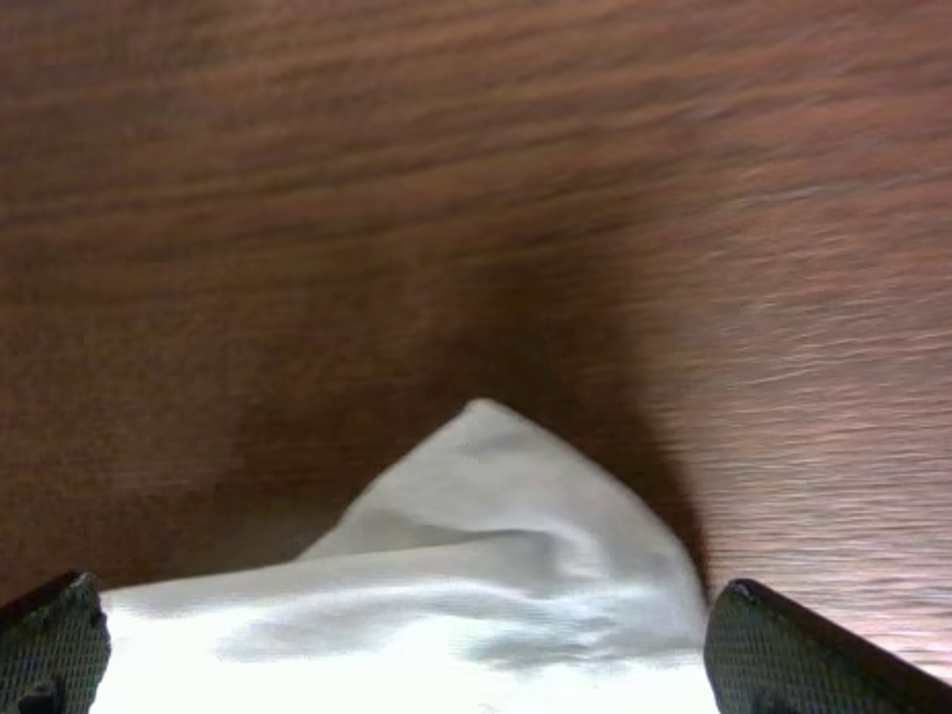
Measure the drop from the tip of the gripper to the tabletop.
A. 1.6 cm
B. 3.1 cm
A
